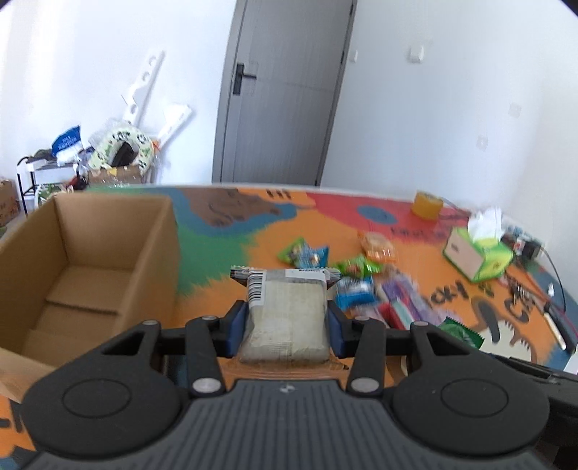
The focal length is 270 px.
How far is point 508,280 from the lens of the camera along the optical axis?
1.378 ft

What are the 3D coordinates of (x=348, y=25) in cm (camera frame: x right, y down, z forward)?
(45.3, -158.4, 155.1)

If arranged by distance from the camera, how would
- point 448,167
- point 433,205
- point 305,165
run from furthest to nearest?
1. point 305,165
2. point 448,167
3. point 433,205

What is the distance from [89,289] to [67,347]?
7.8 cm

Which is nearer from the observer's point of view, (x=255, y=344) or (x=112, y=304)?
(x=255, y=344)

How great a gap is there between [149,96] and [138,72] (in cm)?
20.1

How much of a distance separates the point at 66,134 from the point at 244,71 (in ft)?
4.371

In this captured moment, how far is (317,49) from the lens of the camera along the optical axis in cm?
162.4

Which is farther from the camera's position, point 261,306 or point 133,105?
point 133,105

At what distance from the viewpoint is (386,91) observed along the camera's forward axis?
4.323ft

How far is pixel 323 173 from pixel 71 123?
2028 mm

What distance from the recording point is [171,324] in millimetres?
216

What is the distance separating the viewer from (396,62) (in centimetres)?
119.0

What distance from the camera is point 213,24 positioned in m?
1.343

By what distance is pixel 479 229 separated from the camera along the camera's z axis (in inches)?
15.83

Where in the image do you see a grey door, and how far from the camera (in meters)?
(282,90), 1.736 meters

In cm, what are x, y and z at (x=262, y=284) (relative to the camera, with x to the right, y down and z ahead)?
(-1.4, 2.5, 13.6)

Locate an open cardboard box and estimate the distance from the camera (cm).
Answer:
(90, 268), 25.6 cm

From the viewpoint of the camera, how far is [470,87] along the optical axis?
0.781m

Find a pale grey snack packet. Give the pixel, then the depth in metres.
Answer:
[286,319], 0.119 metres
